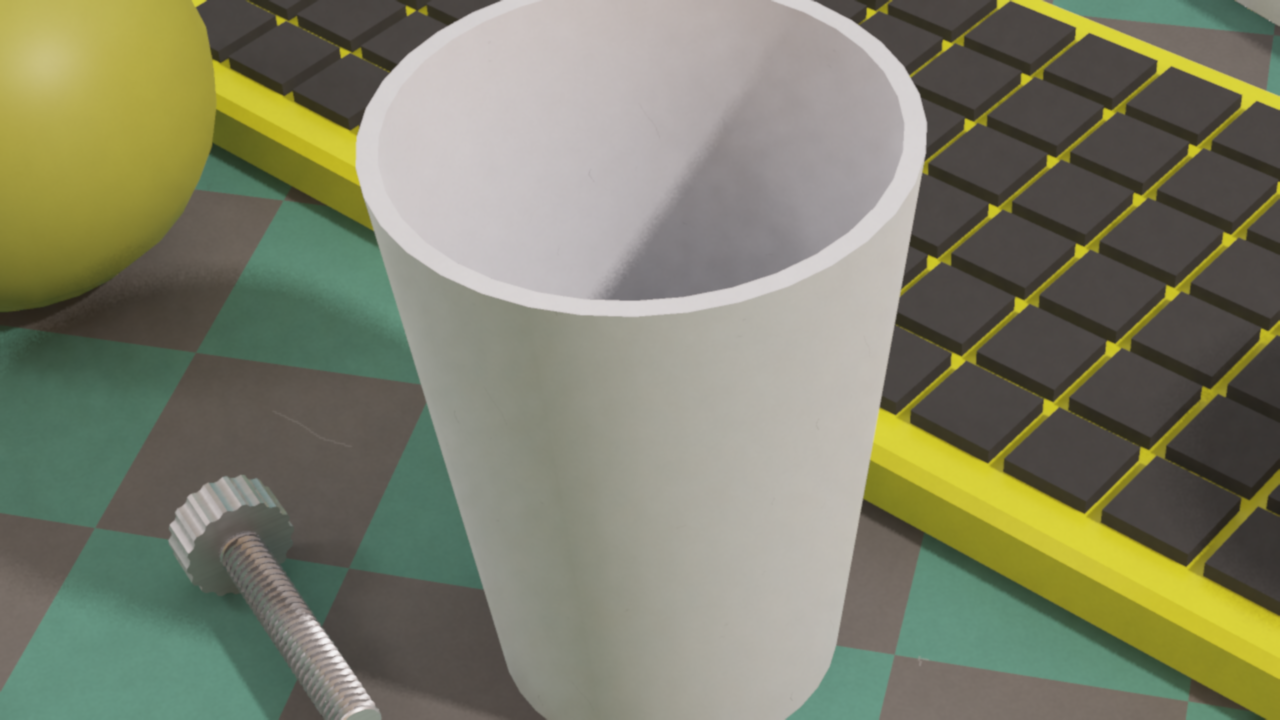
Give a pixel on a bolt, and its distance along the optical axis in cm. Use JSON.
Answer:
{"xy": [247, 561], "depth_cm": 41.5}

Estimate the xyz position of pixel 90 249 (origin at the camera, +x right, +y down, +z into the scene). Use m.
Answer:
(-0.098, -0.020, 0.456)

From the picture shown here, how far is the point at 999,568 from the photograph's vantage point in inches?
16.51

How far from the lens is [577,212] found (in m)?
0.398

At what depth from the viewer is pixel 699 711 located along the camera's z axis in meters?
0.388

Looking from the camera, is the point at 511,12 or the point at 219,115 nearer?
the point at 511,12

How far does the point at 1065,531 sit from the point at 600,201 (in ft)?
0.301

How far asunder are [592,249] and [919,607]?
8.0cm

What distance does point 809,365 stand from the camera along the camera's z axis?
1.112 feet

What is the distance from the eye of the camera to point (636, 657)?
37.7cm

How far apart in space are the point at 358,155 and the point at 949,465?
124 mm

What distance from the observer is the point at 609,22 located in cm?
38.1

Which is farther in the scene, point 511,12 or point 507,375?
point 511,12

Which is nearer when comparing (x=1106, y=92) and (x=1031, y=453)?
(x=1031, y=453)

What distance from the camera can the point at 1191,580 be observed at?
400mm

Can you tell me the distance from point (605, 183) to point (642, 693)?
0.259 feet

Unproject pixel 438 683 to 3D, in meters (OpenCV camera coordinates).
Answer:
(-0.032, 0.052, 0.410)

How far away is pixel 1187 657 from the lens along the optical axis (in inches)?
15.71
